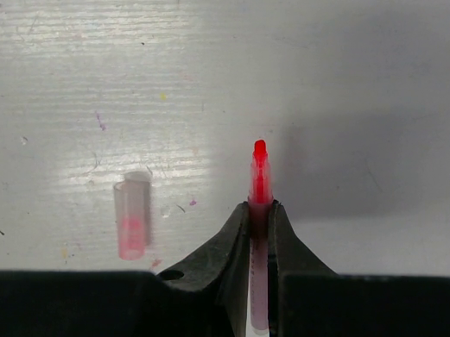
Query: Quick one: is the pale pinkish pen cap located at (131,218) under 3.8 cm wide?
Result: yep
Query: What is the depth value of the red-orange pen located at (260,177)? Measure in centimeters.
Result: 13.7
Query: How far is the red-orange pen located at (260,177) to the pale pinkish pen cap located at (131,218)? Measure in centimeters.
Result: 7.8
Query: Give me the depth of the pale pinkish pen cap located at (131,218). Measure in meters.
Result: 0.172
